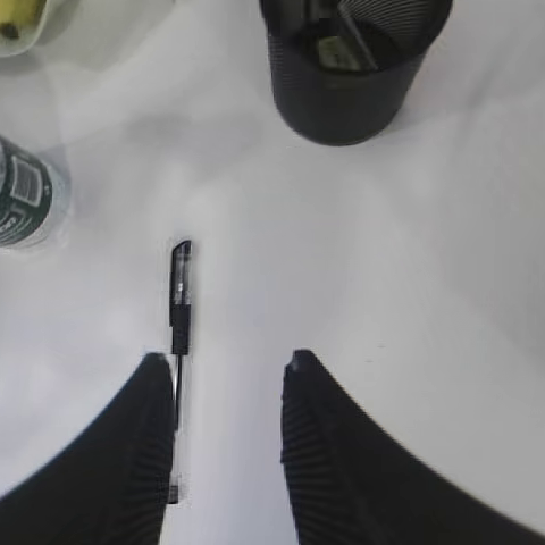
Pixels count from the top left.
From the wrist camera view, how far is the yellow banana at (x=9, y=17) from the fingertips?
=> ~28.5 centimetres
